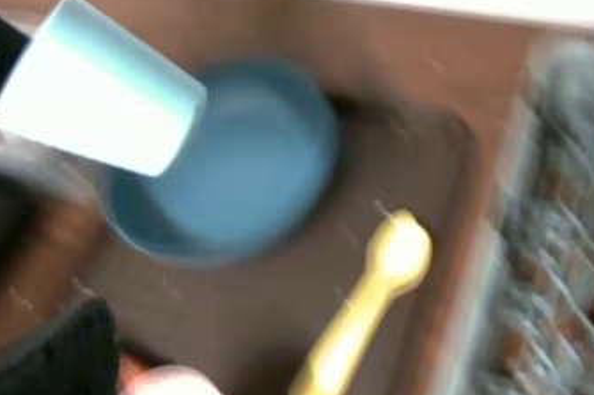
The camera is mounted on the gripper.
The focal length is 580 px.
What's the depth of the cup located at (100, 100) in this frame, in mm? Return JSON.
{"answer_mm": 294}
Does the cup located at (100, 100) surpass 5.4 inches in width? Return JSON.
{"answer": false}
